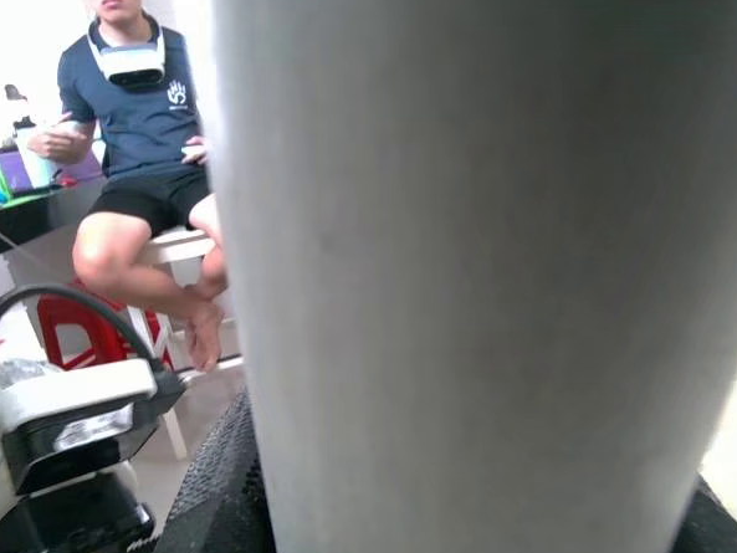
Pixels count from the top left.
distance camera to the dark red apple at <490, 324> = no dark red apple visible
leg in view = yes
